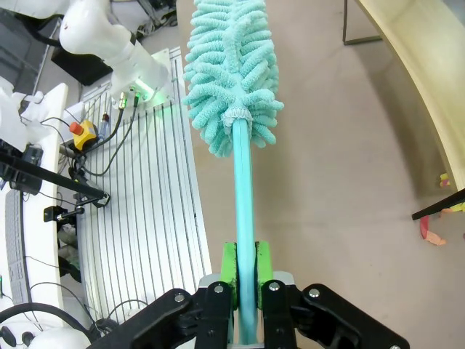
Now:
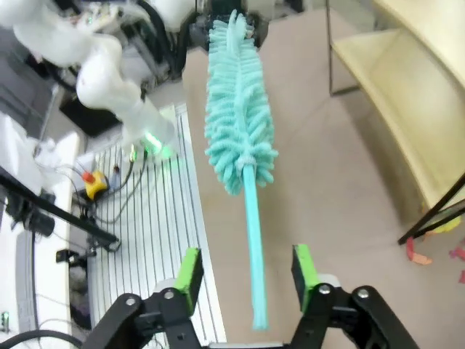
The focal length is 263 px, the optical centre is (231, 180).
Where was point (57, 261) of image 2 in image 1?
[45, 220]
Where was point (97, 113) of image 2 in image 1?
[89, 61]
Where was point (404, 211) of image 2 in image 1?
[419, 183]
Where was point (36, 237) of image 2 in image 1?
[24, 195]
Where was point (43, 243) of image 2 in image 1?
[31, 201]
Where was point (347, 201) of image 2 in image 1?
[359, 163]
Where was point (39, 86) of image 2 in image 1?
[33, 39]
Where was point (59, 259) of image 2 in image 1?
[47, 218]
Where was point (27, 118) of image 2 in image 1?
[20, 71]
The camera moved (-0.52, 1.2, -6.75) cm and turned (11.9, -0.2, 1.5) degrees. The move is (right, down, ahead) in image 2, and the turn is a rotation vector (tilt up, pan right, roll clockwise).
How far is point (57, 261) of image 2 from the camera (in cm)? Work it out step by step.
In image 1: (45, 220)
Lens distortion: too large to triangulate
Estimated depth ≈ 68.7 cm
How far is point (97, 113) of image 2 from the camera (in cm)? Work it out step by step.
In image 1: (89, 61)
Lens distortion: too large to triangulate
Estimated depth ≈ 202.7 cm
